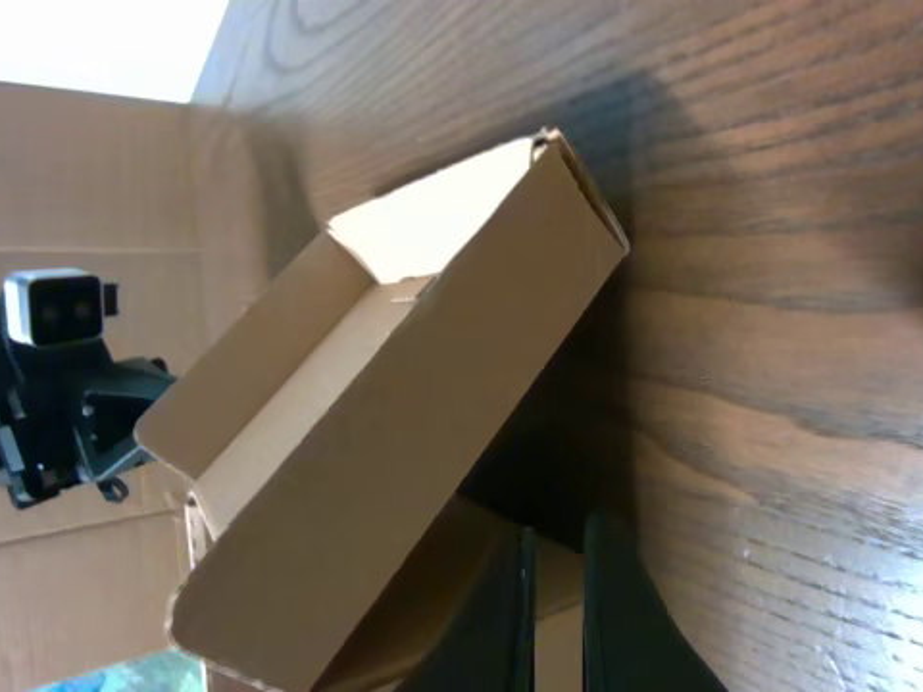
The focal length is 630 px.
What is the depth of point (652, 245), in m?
0.167
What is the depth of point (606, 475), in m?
0.192
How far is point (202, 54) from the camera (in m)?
0.738
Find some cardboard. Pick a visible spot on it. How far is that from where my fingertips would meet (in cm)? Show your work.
Where the fingertips would meet: pixel (537, 572), depth ~ 9.5 cm
Cardboard: pixel (327, 421), depth ~ 12.2 cm
Ahead = object depth - fingertip depth = 12.2 - 9.5 = 2.7 cm
Right of the fingertips ~ -4.1 cm
Down from the fingertips ~ -1.9 cm
Distance = sqrt(ahead**2 + right**2 + down**2) = sqrt(2.7**2 + (-4.1)**2 + (-1.9)**2) = 5.3 cm
